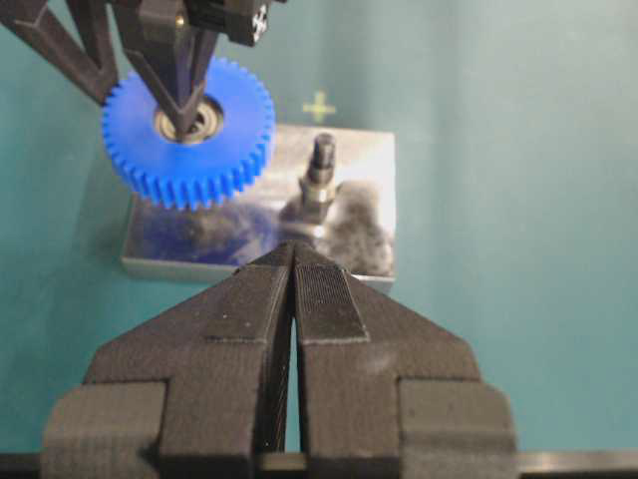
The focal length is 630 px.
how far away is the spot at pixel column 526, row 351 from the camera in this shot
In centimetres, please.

35.4cm.

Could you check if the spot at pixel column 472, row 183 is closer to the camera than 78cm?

yes

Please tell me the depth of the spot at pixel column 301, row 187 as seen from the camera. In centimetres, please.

The camera is 35.2cm from the spot at pixel column 301, row 187.

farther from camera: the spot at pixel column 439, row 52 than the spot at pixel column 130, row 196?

yes

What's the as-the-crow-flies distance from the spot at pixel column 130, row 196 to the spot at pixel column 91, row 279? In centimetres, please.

That's roughly 5.8cm.

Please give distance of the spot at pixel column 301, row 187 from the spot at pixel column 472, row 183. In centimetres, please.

Approximately 12.1cm.

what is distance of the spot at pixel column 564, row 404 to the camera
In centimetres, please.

Roughly 34.2cm.

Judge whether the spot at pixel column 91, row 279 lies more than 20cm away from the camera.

yes

